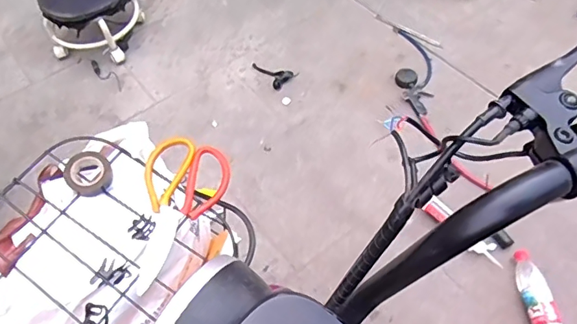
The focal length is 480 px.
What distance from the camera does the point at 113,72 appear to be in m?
1.749

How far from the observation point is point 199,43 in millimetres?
1804

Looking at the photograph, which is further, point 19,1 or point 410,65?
point 19,1

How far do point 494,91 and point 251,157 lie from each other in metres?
0.824

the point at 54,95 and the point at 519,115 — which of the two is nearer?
the point at 519,115

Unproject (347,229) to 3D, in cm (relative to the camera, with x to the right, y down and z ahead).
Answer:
(16.0, 18.1, 130.3)

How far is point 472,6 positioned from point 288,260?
1150 mm

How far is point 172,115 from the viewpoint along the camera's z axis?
1.581m

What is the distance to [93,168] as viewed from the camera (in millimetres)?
639

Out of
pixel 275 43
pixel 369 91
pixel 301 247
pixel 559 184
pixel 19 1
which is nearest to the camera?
pixel 559 184

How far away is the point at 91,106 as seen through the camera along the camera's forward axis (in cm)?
168.6

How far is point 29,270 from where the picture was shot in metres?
0.582

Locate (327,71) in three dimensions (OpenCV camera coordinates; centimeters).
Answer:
(13.2, -30.8, 165.2)

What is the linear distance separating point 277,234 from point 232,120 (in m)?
0.423

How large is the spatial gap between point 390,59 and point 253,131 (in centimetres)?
53.8

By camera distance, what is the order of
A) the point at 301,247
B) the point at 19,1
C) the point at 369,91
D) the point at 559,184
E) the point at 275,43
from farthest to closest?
the point at 19,1
the point at 275,43
the point at 369,91
the point at 301,247
the point at 559,184

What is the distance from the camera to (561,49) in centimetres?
171.5

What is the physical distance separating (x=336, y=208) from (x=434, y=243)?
1011 millimetres

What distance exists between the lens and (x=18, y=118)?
169.0cm

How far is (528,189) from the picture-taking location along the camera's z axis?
0.289 metres

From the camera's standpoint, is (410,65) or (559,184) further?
(410,65)

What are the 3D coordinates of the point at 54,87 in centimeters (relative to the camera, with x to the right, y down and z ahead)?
(-84.1, -27.0, 174.3)

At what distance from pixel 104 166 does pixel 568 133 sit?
0.529 meters
